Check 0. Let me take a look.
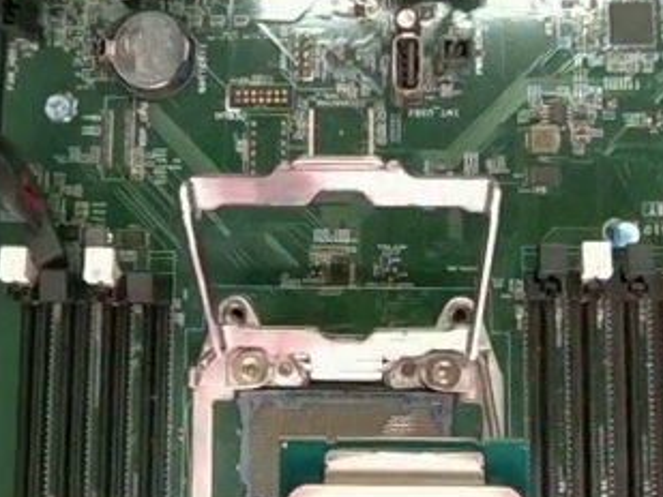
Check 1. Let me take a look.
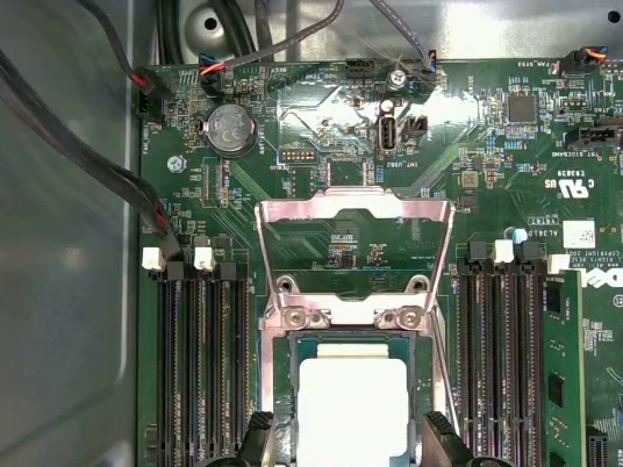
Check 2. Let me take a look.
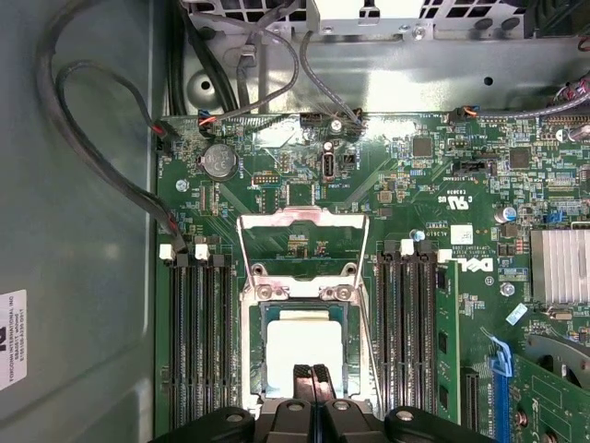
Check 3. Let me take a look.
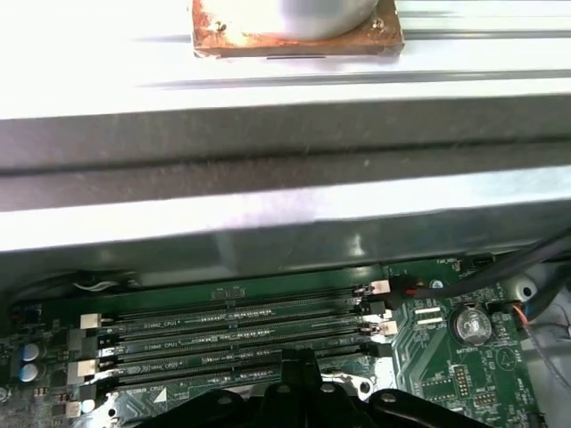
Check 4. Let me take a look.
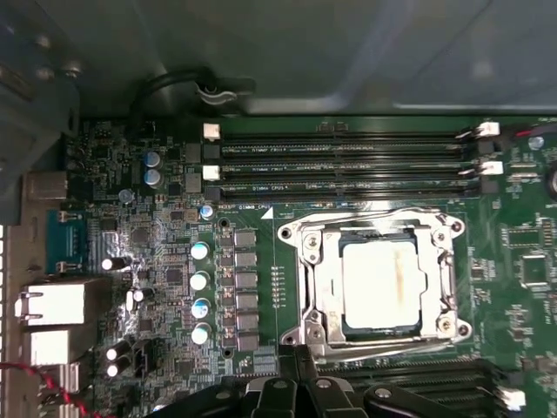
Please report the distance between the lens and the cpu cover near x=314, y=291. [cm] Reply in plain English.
Looking through the camera, the cpu cover near x=314, y=291 is about 17.4 cm away.
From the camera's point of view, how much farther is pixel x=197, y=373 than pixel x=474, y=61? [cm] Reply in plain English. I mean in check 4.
The depth of pixel x=197, y=373 exceeds that of pixel x=474, y=61 by 3.5 cm.
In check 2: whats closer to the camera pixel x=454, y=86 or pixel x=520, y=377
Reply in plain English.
Looking at pixel x=454, y=86 and pixel x=520, y=377, what sits nearer the lens is pixel x=520, y=377.
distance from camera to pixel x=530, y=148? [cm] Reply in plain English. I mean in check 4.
The camera is separated from pixel x=530, y=148 by 19.5 cm.
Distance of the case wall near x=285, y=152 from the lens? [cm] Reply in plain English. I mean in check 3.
Measured from the camera, the case wall near x=285, y=152 is 5.1 cm away.
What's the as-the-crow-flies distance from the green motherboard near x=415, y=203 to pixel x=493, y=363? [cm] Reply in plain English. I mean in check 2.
The Euclidean distance from the green motherboard near x=415, y=203 to pixel x=493, y=363 measures 10.2 cm.
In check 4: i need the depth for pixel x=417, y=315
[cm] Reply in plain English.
Relative to the camera, pixel x=417, y=315 sits at a depth of 17.5 cm.
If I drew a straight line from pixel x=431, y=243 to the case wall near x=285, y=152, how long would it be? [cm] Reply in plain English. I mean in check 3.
Measured point to point, pixel x=431, y=243 and the case wall near x=285, y=152 are 14.0 cm apart.
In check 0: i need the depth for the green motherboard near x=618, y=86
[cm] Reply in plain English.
The depth of the green motherboard near x=618, y=86 is 21.0 cm.
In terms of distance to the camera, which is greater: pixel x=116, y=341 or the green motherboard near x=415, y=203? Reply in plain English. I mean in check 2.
Checking pixel x=116, y=341 against the green motherboard near x=415, y=203, the farther from the camera turns out to be the green motherboard near x=415, y=203.
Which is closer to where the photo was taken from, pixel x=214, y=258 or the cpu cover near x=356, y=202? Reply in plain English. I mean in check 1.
Of the two, pixel x=214, y=258 and the cpu cover near x=356, y=202, the one nearest the camera is the cpu cover near x=356, y=202.
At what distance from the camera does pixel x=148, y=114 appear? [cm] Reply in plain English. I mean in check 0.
Pixel x=148, y=114 has a depth from the camera of 21.5 cm.
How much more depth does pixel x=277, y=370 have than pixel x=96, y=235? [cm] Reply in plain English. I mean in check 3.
Depth-wise, pixel x=277, y=370 exceeds pixel x=96, y=235 by 13.3 cm.
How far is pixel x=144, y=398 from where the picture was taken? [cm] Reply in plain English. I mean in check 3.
The camera sees pixel x=144, y=398 at a depth of 17.1 cm.
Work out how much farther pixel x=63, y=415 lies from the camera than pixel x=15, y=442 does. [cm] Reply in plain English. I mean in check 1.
Seen from the camera, pixel x=63, y=415 lies further off than pixel x=15, y=442 by about 2.1 cm.
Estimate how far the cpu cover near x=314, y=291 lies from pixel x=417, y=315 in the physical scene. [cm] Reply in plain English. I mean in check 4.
As the crow flies, pixel x=417, y=315 to the cpu cover near x=314, y=291 is 5.4 cm.
